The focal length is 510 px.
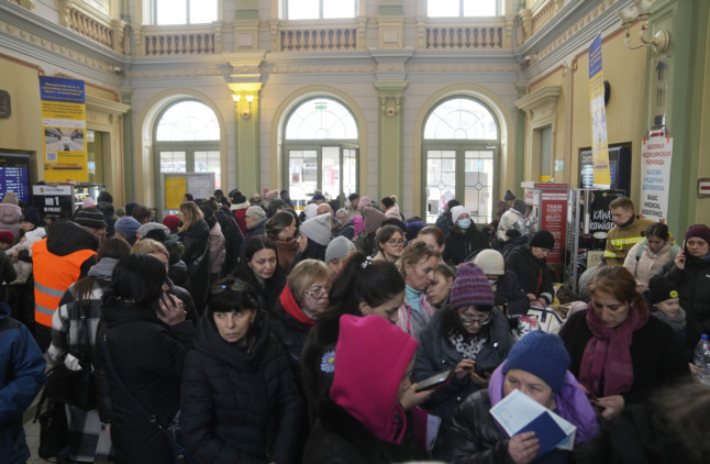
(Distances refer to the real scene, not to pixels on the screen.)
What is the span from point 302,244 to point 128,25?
9.91 metres

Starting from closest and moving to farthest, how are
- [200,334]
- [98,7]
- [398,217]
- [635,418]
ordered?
[635,418] < [200,334] < [398,217] < [98,7]

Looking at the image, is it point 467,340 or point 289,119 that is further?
point 289,119

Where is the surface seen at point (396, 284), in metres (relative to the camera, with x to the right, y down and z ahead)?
(0.17, 0.22, 2.14)

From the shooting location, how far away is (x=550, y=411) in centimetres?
164

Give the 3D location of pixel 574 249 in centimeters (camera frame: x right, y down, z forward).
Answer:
(276, 21, 643)

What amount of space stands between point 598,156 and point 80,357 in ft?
17.8

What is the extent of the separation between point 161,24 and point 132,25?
63cm

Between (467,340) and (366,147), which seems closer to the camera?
(467,340)

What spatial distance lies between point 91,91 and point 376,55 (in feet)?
20.1

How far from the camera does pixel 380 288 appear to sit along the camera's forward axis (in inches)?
83.6

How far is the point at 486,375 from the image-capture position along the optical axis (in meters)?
2.24

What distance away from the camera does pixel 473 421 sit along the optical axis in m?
1.80

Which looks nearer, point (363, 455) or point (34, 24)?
point (363, 455)

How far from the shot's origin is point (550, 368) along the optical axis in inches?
68.1

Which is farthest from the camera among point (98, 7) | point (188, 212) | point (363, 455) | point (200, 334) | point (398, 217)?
point (98, 7)

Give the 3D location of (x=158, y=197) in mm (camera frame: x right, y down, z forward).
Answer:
(-4855, -857, 12648)

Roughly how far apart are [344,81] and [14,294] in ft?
27.1

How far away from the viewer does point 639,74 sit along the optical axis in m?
6.33

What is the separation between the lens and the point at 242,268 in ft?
11.1

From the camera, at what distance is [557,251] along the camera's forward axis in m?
7.31

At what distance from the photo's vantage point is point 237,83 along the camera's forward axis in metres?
11.5

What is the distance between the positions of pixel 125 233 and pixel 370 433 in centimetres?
410
